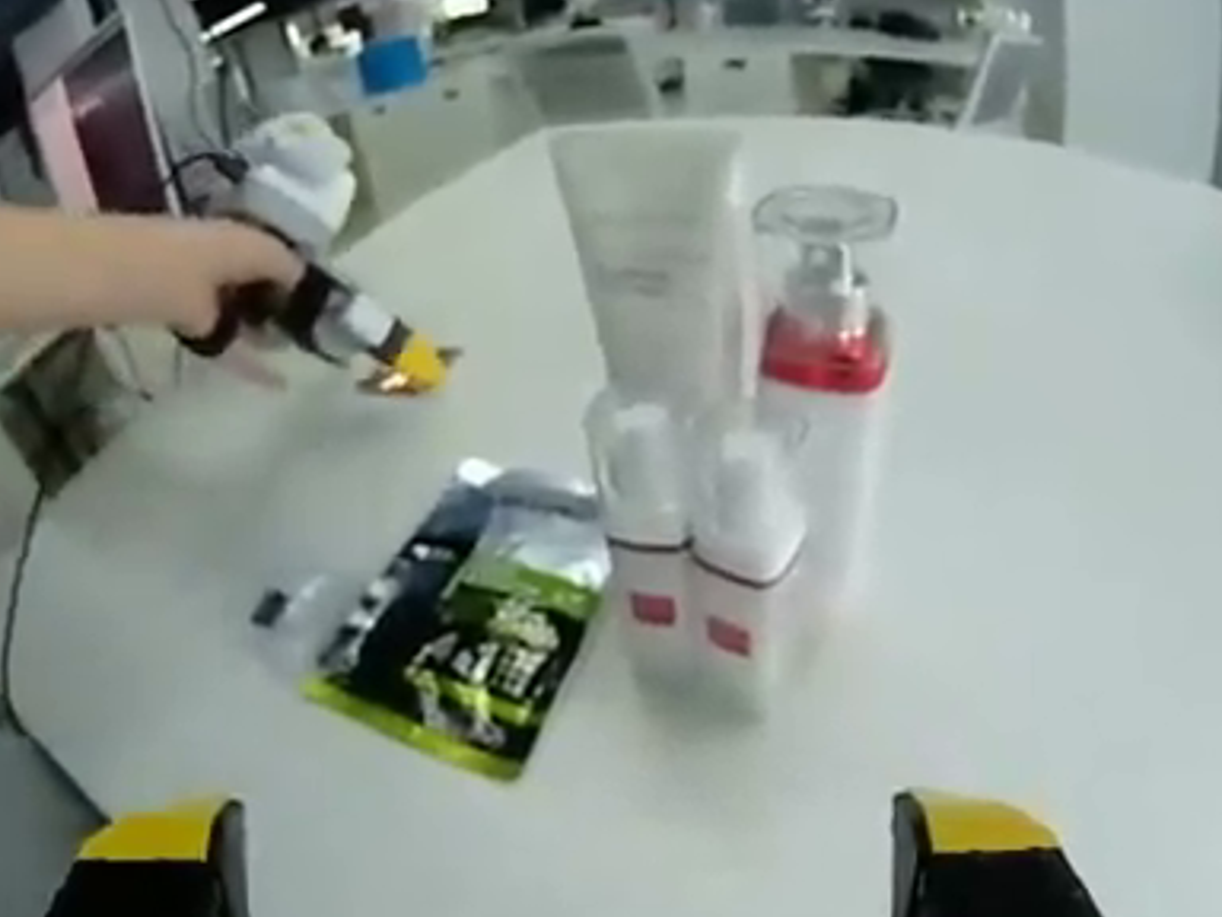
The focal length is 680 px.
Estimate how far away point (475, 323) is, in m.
0.524
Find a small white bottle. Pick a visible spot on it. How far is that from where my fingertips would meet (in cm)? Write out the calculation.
Where the fingertips would meet: pixel (624, 785), depth ≈ 12.8 cm
Small white bottle: pixel (746, 498), depth ≈ 16.9 cm
Forward = object depth - fingertip depth = 16.9 - 12.8 = 4.1 cm
Right of the fingertips ≈ 3.4 cm
Down from the fingertips ≈ -5.8 cm
Total distance = √(forward² + right² + down²) = √(4.1² + 3.4² + (-5.8)²) = 7.9 cm
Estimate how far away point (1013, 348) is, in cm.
37.0
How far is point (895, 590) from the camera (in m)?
0.263
